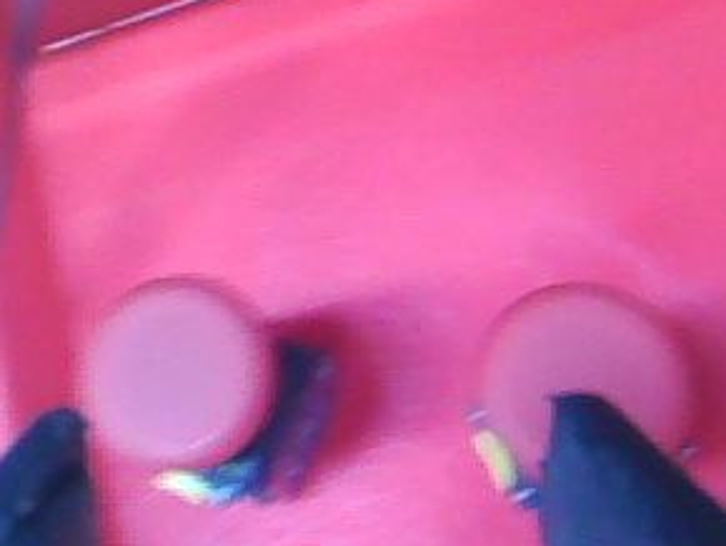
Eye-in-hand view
1. Find the distance between the red button located at (178, 376) and the camera.
A. 6in B. 9in
B
